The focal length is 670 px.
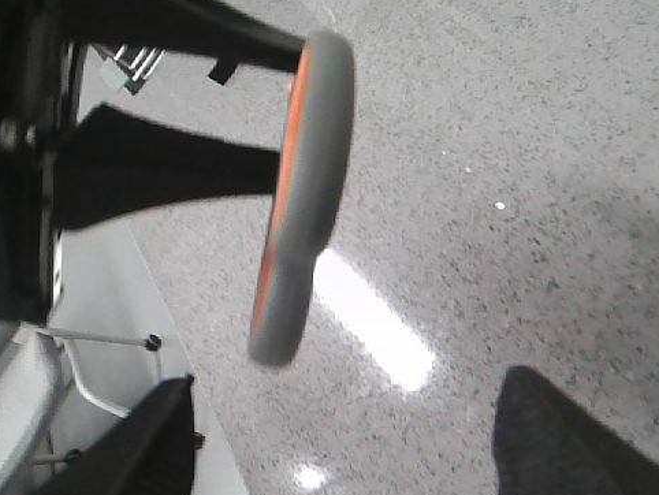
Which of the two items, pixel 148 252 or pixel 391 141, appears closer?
pixel 391 141

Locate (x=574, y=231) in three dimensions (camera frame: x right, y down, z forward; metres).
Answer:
(0.137, -0.009, 0.371)

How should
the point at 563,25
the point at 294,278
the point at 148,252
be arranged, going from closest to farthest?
the point at 294,278 → the point at 563,25 → the point at 148,252

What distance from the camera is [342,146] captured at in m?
0.14

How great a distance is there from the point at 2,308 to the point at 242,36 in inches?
4.54

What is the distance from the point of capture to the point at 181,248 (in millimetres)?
706

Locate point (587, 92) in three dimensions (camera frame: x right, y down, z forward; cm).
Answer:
(16.0, -9.6, 41.3)

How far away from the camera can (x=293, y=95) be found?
0.480 feet

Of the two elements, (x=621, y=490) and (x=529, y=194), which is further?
(x=529, y=194)

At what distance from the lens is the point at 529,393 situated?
0.10m

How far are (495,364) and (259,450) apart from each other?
0.626 feet

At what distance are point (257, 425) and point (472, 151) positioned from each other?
24.7cm

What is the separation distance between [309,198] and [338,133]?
0.01m

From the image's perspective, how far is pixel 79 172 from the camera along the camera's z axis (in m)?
0.19

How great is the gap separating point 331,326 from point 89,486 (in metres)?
0.40

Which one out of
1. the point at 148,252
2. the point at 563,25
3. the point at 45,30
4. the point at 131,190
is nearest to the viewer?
the point at 45,30

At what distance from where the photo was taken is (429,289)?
42.8 centimetres

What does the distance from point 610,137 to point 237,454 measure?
32.9 cm

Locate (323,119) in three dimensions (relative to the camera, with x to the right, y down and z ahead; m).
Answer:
(-0.001, -0.026, 0.136)

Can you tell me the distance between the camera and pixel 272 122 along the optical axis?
0.70 meters

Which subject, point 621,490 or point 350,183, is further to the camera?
point 350,183

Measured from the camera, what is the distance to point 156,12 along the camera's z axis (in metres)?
0.18

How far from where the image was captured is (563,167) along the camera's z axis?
1.306ft
